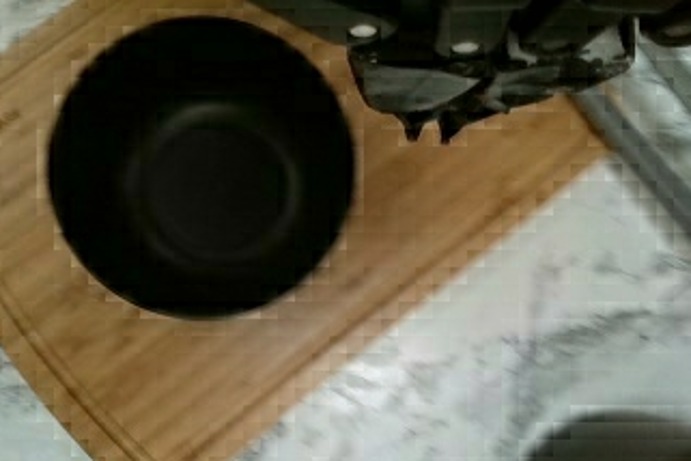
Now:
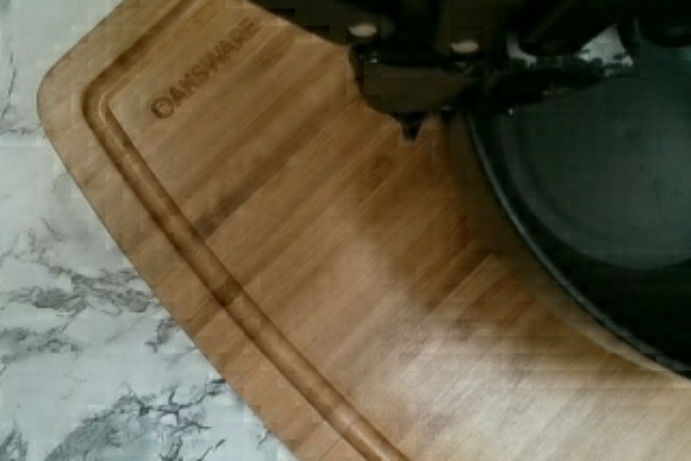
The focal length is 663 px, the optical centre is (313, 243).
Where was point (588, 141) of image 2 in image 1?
[186, 202]
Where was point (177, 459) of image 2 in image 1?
out of view
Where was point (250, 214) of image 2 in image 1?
[0, 218]
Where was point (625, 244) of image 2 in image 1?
[196, 260]
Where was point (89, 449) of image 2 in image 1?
out of view
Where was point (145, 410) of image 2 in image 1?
out of view
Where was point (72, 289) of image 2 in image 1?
out of view
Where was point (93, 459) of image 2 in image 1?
out of view
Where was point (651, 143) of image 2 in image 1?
[220, 207]
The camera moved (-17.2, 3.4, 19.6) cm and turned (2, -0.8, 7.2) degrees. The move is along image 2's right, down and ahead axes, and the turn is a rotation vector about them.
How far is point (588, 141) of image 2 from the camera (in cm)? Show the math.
In image 1: (186, 202)
Lens distortion: small
With the camera's turn undone = (186, 202) rotated by (-2, 0.8, -7.2) degrees = (193, 241)
Disparity in x = 193 - 588 = -395 px
Pixels from centre = 193 - 313 = -120 px
Depth = (focal length * move right - pixels from centre * move ahead) / disparity = (663 * (-17.2) - (-120) * 19.6) / (-395) = (-11403.6 - (-2352)) / (-395) = -9051.6 / (-395) = 22.9 cm
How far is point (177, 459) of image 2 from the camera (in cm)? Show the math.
In image 1: out of view, so can't triangulate
Estimated depth ≈ 24.0 cm
